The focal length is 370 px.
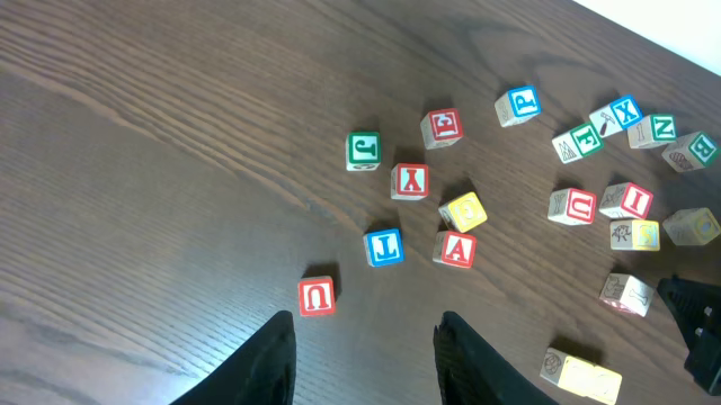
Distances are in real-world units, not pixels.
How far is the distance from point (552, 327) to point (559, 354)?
0.03m

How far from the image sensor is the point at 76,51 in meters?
0.35

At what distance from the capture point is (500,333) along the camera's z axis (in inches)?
14.45

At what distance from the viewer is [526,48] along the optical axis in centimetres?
40.8

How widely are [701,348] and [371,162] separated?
0.30 m

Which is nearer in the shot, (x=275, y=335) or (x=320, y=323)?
(x=275, y=335)

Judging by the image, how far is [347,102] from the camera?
0.38 meters

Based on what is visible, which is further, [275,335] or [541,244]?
[541,244]

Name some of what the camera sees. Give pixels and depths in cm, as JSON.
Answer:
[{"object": "block", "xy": [455, 248], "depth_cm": 34.0}]

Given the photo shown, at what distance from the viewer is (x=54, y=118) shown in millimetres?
341

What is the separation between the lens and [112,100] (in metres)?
0.35

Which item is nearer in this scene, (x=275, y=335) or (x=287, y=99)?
(x=275, y=335)

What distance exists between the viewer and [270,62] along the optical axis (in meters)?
0.37

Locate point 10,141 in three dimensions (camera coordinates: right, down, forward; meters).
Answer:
(-0.326, -0.057, 0.335)

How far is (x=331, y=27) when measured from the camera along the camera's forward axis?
1.261 ft

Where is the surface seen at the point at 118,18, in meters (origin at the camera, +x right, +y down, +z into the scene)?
(-0.243, -0.184, 0.360)

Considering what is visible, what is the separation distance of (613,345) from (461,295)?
0.570 ft

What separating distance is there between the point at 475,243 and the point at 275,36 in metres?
0.30
